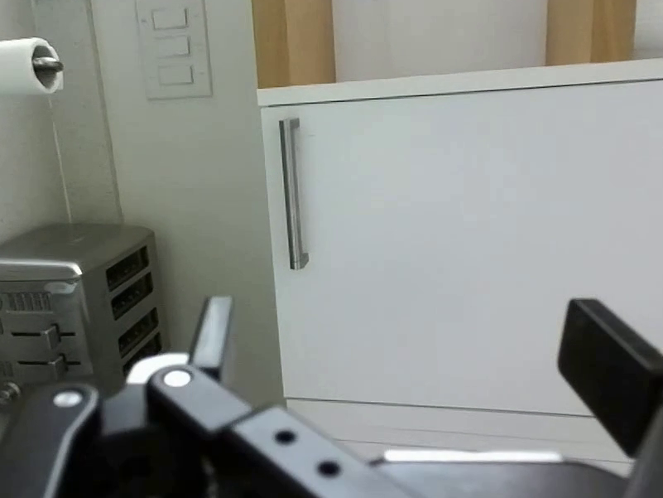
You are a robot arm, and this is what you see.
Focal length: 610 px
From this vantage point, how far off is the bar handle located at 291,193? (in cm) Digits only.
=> 67.5
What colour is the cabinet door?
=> The cabinet door is white.
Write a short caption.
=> A robot gripper faces a closed cabinet in an indoor corner.
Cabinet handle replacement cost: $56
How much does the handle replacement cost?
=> $56
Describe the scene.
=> A white cabinet with a vertical metal handle stands against a pale wall that has a panel of three switches. On the left are a silver appliance with slotted vents and a white roll on a holder. Dark robot gripper parts fill the bottom of the view.
